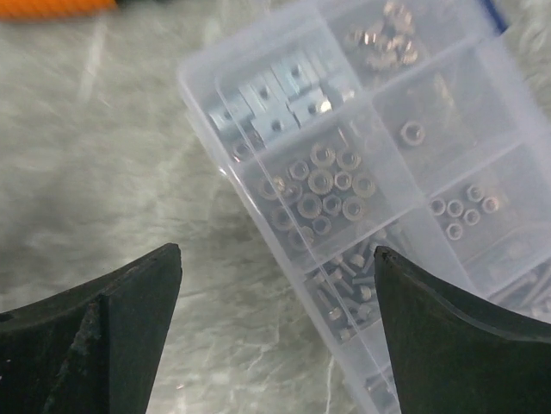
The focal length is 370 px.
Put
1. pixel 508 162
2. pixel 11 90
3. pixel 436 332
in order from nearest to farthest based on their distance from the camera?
pixel 436 332, pixel 11 90, pixel 508 162

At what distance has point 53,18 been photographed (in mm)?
186

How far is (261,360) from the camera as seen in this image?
19.2 centimetres

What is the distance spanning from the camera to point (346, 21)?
0.653ft

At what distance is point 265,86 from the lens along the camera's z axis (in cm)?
19.1

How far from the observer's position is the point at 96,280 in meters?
0.105

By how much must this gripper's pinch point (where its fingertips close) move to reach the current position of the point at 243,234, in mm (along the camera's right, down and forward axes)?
(-17, -4, 44)

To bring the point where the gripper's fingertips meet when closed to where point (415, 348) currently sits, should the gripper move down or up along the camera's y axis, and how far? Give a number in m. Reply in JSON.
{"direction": "down", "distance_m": 0.019}

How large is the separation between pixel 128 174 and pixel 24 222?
5.3 cm

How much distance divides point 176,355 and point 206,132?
4.44 inches

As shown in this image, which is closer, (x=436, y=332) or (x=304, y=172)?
(x=436, y=332)

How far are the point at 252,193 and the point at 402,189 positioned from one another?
0.080 m

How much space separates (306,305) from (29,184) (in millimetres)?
149

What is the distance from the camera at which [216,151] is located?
0.627 feet

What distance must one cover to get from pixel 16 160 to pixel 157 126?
0.068 meters

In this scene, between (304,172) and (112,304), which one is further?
(304,172)

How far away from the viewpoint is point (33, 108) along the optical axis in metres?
0.184

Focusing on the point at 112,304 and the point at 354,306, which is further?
the point at 354,306

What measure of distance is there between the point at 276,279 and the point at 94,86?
0.133 metres

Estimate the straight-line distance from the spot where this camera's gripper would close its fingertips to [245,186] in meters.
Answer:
0.052

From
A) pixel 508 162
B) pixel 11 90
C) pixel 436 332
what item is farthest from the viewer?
pixel 508 162

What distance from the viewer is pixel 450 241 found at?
0.655 feet

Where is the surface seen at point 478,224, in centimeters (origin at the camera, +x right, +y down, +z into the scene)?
(11.3, 1.0, 20.2)

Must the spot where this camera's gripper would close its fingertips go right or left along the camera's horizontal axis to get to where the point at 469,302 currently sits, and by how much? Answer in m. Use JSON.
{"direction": "right", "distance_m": 0.046}

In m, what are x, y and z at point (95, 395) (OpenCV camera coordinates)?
(-0.041, 0.043, 0.087)

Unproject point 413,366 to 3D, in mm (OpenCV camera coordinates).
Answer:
(37, 42, 98)

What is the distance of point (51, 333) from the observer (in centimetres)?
7.1
